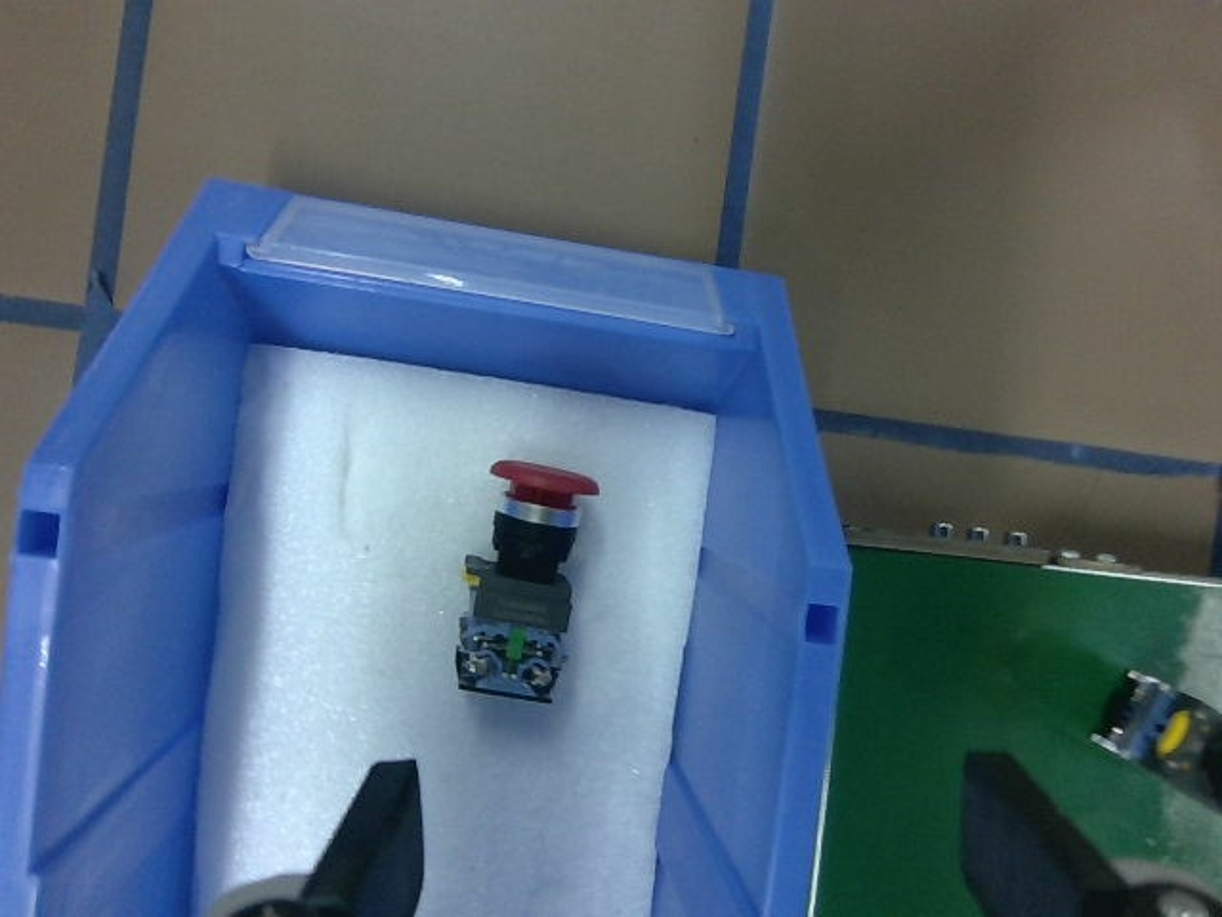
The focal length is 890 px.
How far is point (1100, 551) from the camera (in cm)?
39.4
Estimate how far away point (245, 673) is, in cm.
31.5
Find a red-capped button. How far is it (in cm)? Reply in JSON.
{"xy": [541, 486], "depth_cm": 29.4}
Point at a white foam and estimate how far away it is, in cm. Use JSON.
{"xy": [363, 491], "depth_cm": 32.0}
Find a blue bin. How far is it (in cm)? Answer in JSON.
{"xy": [117, 553], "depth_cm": 23.8}
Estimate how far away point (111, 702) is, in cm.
24.6
